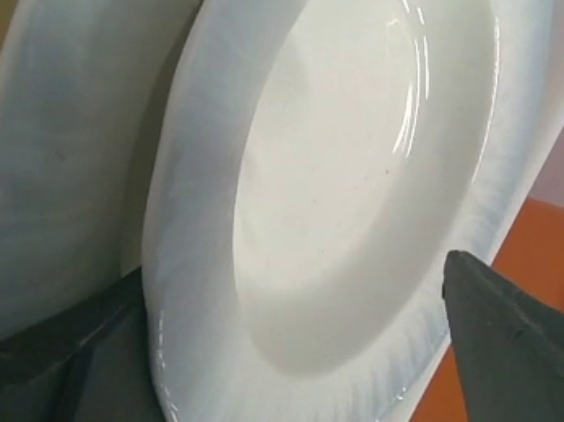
Give me the fingertip distance to the white plate at (x=355, y=103).
It measures 6.8 centimeters.
